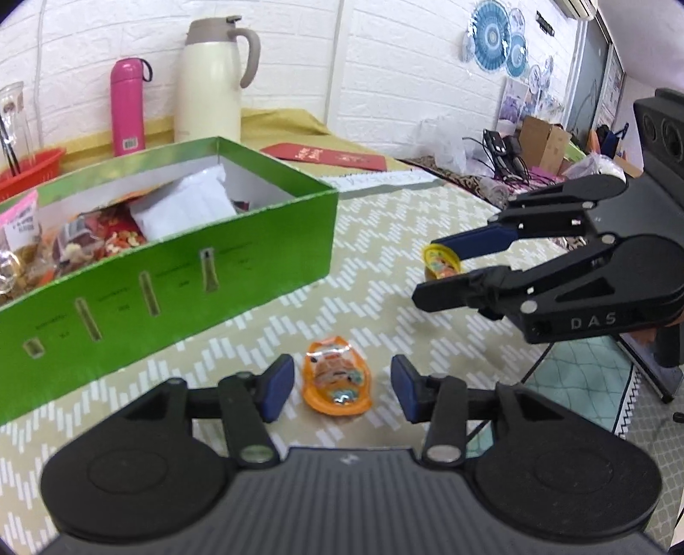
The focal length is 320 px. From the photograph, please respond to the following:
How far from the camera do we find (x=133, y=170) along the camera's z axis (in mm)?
253

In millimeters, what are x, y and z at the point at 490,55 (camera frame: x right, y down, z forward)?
(531, -876, 899)

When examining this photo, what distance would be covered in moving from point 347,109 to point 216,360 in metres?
0.763

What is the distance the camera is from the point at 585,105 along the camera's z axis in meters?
1.659

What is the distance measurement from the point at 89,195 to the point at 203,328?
214mm

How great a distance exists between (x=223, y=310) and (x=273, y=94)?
62.2 centimetres

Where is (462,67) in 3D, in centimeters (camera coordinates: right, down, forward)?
(38.2, -75.0, 86.9)

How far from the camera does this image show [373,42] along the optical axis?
2.140 feet

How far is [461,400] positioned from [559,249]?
0.371 m

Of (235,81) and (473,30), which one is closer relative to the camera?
(235,81)

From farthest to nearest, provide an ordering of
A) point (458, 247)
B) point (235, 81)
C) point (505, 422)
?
point (235, 81) → point (458, 247) → point (505, 422)

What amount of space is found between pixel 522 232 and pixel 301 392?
16.1cm

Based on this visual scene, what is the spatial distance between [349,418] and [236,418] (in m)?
0.089

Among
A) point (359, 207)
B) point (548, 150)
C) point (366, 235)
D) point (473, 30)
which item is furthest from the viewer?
point (548, 150)

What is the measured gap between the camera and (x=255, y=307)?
20.3 cm

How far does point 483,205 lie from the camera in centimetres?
42.5

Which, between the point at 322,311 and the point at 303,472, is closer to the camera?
the point at 303,472

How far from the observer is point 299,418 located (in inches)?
5.76

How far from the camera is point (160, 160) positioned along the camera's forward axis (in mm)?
270

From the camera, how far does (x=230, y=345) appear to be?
175mm

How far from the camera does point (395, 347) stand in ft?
0.635

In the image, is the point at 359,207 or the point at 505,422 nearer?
the point at 505,422

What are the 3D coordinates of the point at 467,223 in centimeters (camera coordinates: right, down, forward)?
(14.0, -7.4, 36.7)
